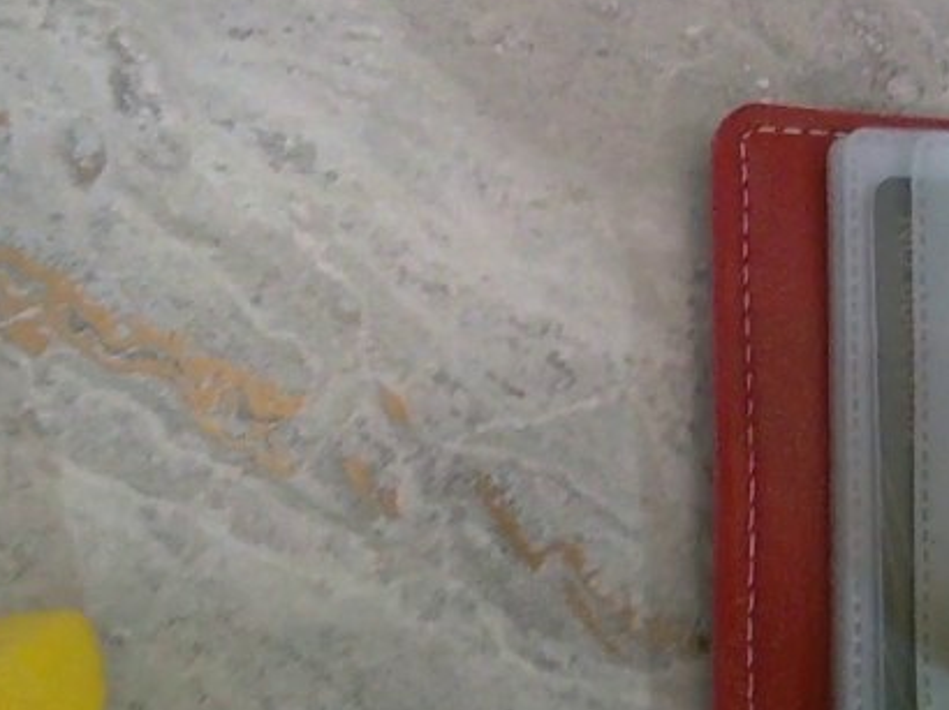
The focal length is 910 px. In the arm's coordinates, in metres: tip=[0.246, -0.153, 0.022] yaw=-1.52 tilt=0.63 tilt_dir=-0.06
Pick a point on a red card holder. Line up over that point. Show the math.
Red card holder: pixel (771, 378)
Going straight down, the gripper lands at: (545, 649)
Error right in the image ≈ 0.026 m
Error up in the image ≈ 0.031 m
Image right, in the arm's axes = (cos(yaw), sin(yaw)) = (cos(-1.52), sin(-1.52)) = (0.051, -0.999)
Image up, in the arm's axes = (-sin(yaw), cos(yaw)) = (0.999, 0.051)
Move = error right * image right + error up * image up = 0.026 * (0.051, -0.999) + 0.031 * (0.999, 0.051) = (0.032, -0.024) m
New position = tip + move = (0.246, -0.153) + (0.032, -0.024) = (0.278, -0.177) m
Distance to move = sqrt(0.032^2 + (-0.024)^2) = 0.040 m
Already lined up (within 0.02 m)? 0.040 >= 0.02, so no
